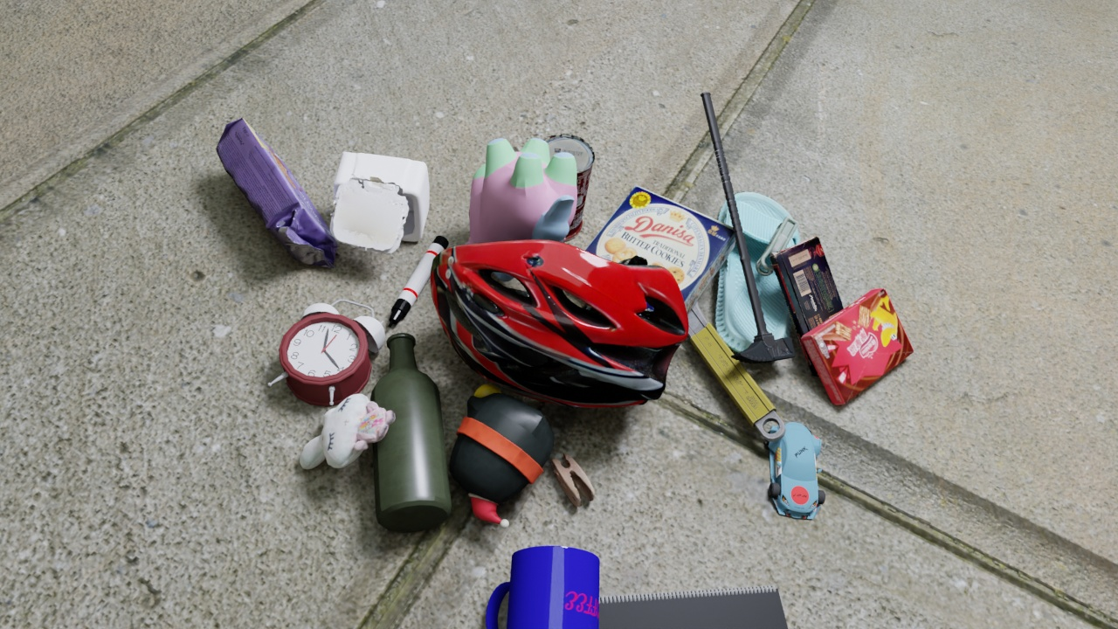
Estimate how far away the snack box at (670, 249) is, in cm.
96.2
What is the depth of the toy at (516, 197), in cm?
89.6
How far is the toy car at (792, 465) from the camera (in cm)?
85.2
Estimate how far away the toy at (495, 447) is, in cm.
78.8
